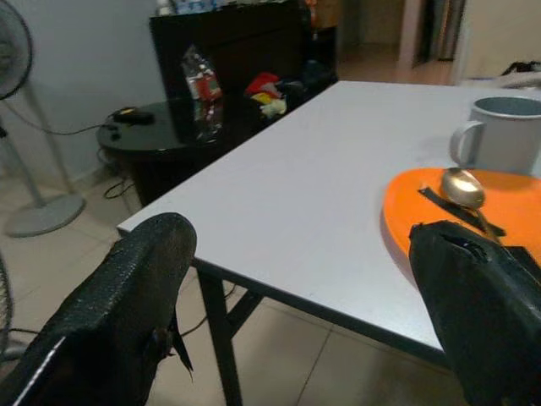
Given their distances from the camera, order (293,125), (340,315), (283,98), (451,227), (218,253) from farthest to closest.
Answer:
(283,98)
(293,125)
(218,253)
(340,315)
(451,227)

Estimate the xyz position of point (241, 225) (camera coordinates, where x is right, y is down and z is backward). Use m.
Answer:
(-0.034, 0.024, -0.382)

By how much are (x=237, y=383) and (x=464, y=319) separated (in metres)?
0.602

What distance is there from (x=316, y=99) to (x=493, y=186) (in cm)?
46.2

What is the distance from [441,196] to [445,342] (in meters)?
0.323

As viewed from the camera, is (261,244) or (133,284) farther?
(261,244)

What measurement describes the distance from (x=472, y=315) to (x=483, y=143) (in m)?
0.388

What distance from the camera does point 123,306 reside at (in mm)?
61

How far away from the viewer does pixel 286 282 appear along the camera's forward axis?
12.01 inches

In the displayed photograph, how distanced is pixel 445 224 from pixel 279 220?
0.301m

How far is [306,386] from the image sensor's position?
0.852 metres

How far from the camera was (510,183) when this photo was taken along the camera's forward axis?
0.381 metres

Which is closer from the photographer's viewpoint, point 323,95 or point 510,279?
point 510,279

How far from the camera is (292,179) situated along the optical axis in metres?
0.460

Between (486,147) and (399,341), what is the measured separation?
264 millimetres

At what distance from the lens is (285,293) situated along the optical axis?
297mm

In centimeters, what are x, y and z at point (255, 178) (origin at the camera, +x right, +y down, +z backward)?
(-2.2, -3.5, -47.2)

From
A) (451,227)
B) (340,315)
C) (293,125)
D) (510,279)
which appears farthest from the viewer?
(293,125)

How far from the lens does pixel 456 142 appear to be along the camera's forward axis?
400 mm

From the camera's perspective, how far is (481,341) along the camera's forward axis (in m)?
0.067

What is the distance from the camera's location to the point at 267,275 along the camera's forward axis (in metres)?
0.314

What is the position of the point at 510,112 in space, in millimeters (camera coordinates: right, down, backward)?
(291, -112, -413)

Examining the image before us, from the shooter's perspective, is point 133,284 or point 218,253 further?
point 218,253
